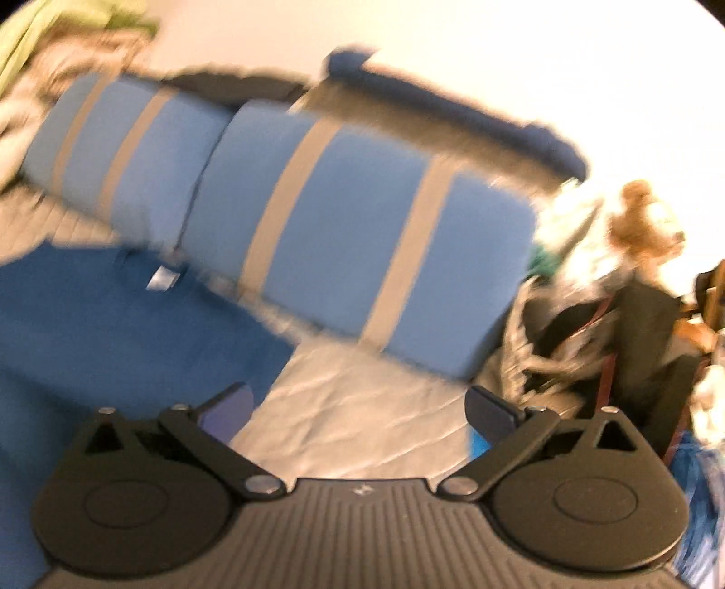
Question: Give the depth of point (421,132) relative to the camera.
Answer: Approximately 57.5cm.

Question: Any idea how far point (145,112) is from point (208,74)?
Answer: About 17.1cm.

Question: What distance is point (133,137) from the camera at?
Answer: Maybe 50.4cm.

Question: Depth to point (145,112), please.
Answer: Somewhere near 50.3cm.

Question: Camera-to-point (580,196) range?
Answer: Its depth is about 55.4cm.

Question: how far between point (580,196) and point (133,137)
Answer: The distance is about 90.3cm.

